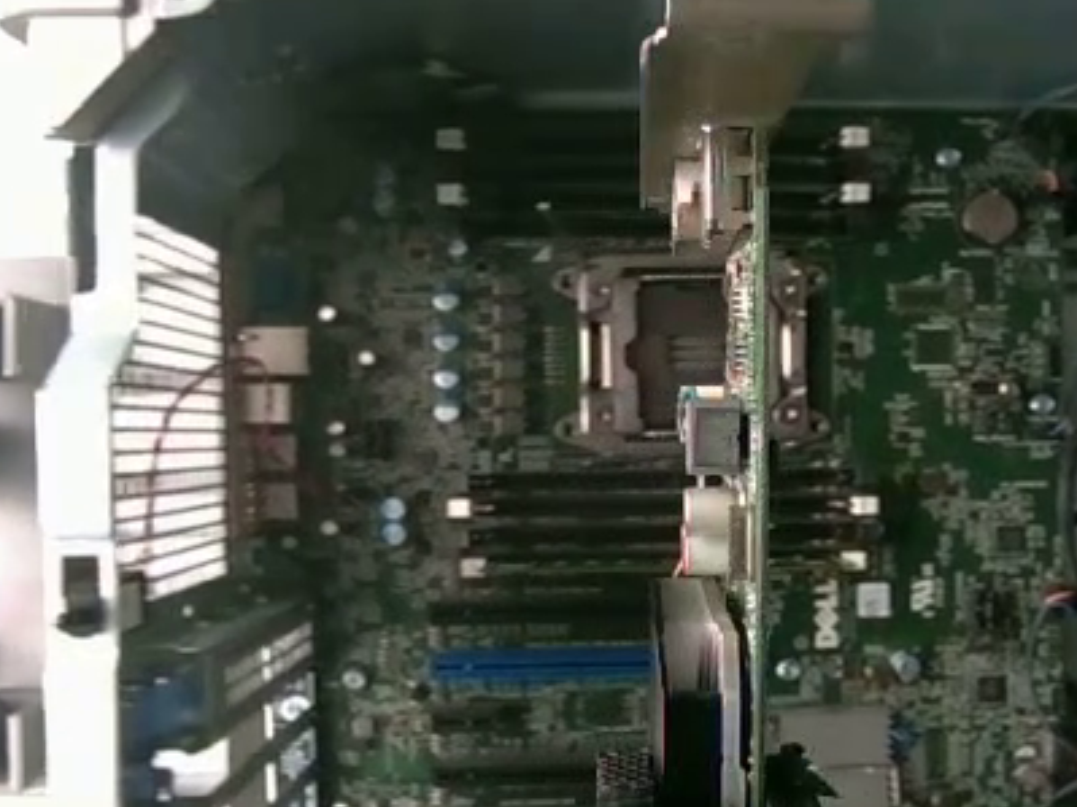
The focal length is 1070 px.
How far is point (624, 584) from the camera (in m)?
0.402
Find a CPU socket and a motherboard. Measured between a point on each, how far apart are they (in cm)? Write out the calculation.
CPU socket: at (651, 314), depth: about 40.0 cm
Motherboard: at (514, 330), depth: about 39.9 cm
Gap in the image plane: about 5.2 cm
Depth gap = 40.0 - 39.9 = 0.1 cm
Total distance = sqrt(gap in the image plane^2 + depth gap^2) = sqrt(5.2^2 + 0.1^2) = 5.2 cm
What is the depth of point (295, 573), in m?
0.396
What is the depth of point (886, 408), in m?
0.406
